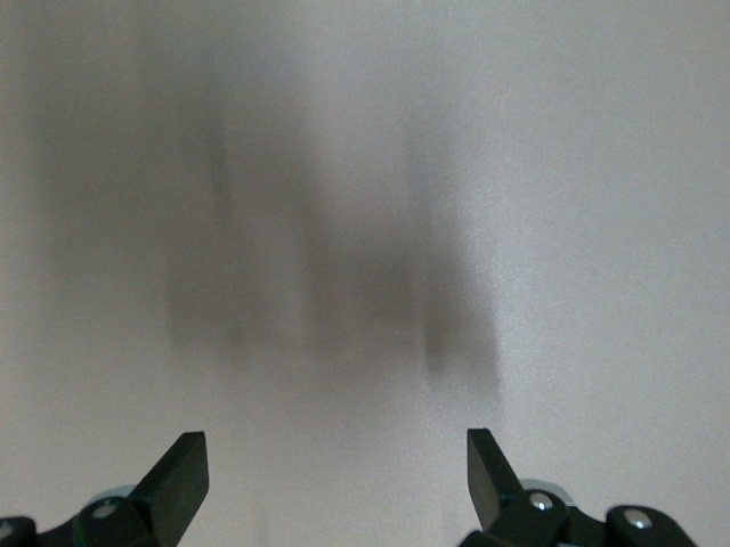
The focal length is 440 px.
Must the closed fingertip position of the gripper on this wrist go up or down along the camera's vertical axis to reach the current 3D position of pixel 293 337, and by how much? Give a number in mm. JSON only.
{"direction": "up", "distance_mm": 30}

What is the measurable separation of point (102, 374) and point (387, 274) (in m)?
0.153

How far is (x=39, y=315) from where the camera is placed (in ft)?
0.731

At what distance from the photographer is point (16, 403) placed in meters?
0.226

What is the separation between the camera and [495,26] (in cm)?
19.2

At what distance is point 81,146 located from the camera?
216 millimetres

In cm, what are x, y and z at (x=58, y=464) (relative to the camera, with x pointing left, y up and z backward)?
(16.1, -9.9, -22.8)

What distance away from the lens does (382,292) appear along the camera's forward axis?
8.14 inches

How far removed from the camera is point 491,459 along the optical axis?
0.125 m

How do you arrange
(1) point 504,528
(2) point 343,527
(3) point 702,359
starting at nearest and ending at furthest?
(1) point 504,528, (3) point 702,359, (2) point 343,527

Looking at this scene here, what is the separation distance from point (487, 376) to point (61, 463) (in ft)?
0.730

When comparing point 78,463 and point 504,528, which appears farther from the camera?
point 78,463

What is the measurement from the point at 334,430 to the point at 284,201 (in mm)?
112

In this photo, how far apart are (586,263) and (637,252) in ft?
0.071

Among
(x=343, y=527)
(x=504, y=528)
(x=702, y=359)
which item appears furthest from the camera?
(x=343, y=527)

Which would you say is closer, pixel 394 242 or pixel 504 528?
pixel 504 528

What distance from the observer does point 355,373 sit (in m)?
0.209

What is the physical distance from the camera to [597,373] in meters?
0.198

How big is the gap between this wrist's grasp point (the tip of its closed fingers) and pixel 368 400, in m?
0.047

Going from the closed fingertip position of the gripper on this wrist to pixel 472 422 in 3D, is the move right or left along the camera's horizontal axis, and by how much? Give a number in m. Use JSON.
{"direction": "right", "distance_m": 0.060}

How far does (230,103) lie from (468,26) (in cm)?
11.4

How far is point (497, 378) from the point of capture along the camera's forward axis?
20.4cm

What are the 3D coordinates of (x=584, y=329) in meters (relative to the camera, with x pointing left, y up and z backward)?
(-0.098, -0.025, -0.198)

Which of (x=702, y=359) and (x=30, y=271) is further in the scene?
(x=30, y=271)

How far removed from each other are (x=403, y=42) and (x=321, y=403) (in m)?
0.171

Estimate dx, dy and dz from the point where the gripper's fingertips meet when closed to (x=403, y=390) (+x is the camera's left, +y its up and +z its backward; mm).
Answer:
(-27, 6, -44)

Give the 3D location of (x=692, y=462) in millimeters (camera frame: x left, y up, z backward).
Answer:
(-146, -84, -196)
